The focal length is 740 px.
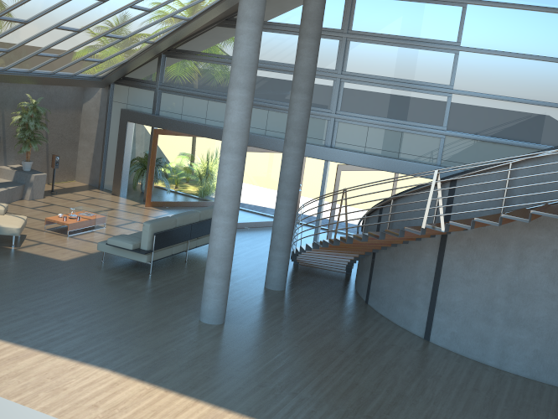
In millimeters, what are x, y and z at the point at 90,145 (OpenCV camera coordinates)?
(-5163, -1763, 20360)

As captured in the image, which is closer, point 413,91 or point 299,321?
point 299,321

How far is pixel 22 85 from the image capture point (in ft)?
59.5

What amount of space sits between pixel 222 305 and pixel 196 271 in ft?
8.97

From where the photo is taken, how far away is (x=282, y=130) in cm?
1706

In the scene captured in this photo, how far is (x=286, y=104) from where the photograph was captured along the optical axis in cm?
1694

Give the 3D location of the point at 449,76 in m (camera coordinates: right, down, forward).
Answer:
(3.58, -2.79, 15.47)

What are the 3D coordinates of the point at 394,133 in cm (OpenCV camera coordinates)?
(250, -164, 1602)

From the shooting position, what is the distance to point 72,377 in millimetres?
8662

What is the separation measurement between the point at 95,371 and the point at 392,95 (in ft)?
31.1

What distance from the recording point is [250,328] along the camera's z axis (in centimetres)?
1107

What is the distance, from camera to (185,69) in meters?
18.2

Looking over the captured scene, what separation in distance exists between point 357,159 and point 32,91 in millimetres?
8445

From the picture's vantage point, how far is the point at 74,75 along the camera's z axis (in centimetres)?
1790

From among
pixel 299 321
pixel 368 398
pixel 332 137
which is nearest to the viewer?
pixel 368 398

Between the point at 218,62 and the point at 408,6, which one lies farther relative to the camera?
the point at 218,62

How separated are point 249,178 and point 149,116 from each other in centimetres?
323

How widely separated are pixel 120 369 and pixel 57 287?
3.14 metres

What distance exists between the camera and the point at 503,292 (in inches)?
420

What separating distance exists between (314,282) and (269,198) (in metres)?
4.57

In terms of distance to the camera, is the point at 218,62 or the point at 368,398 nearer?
the point at 368,398

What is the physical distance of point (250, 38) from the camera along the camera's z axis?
403 inches

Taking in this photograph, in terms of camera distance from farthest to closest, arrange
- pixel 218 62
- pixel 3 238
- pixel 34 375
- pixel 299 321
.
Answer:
1. pixel 218 62
2. pixel 3 238
3. pixel 299 321
4. pixel 34 375
